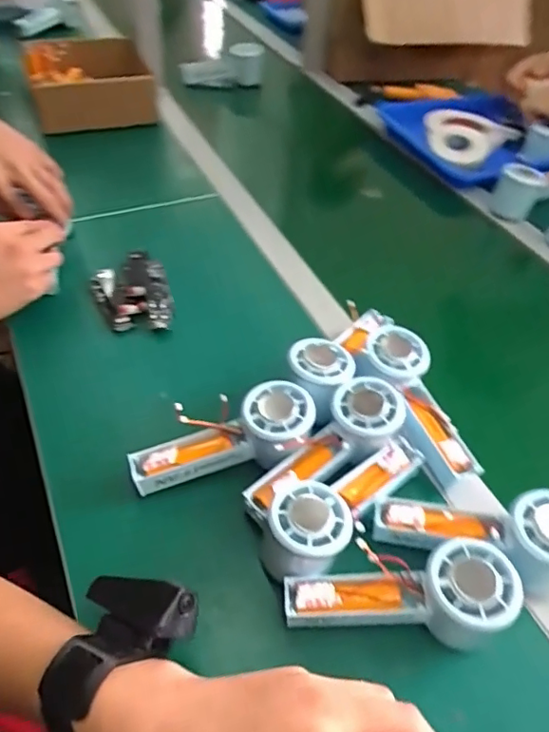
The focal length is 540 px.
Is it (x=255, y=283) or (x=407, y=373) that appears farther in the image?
(x=255, y=283)

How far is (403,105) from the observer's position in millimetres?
995

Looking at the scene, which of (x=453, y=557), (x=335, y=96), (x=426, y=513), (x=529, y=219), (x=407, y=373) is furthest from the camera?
(x=335, y=96)

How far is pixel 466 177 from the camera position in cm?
84.2

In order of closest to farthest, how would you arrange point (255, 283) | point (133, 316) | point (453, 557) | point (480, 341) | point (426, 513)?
point (453, 557) < point (426, 513) < point (133, 316) < point (255, 283) < point (480, 341)

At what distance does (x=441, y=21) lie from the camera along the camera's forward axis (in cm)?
99.3

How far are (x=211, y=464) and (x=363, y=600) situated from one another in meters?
0.156

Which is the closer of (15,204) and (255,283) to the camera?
(15,204)

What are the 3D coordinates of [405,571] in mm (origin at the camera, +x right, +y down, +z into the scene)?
(90, 142, 373)

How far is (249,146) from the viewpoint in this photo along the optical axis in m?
1.283

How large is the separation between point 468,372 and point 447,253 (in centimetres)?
37.4

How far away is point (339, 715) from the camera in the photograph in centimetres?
26.0

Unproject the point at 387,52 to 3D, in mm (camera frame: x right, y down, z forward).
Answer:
(215, -597, 1027)

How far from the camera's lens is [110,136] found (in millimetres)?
881

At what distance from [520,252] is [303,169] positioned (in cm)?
56.4

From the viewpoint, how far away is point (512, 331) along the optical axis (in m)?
1.445

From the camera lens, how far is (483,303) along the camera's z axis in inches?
57.59

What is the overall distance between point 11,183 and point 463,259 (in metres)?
1.138

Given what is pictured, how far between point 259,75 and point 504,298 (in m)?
0.827

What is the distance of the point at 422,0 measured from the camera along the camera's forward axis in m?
0.972

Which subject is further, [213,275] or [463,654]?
[213,275]

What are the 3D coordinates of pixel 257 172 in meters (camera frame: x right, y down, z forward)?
(-0.042, -0.494, 1.376)

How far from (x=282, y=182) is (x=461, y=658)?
4.047 feet
